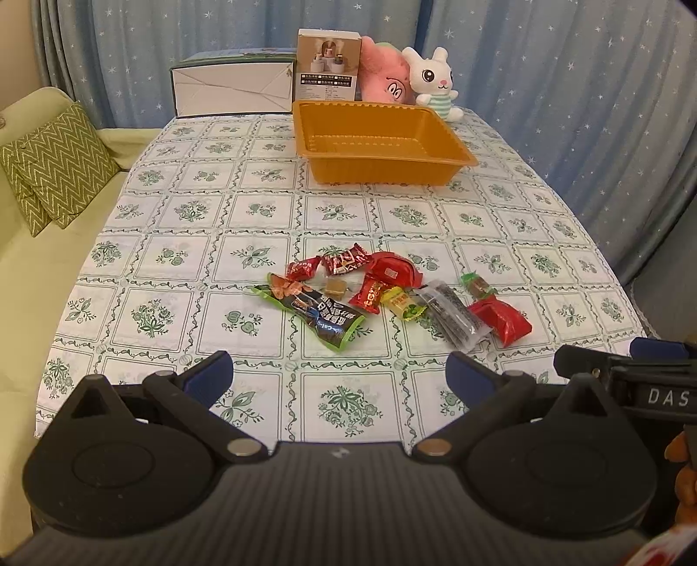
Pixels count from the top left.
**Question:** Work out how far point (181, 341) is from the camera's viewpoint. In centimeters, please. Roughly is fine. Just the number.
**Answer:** 29

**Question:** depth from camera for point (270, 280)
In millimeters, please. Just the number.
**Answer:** 331

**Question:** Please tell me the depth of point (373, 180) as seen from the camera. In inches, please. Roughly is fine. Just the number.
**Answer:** 19

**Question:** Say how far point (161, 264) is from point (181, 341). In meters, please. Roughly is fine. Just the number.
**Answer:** 0.11

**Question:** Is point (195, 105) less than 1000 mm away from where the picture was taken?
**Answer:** yes

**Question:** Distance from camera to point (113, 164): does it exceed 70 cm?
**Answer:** yes

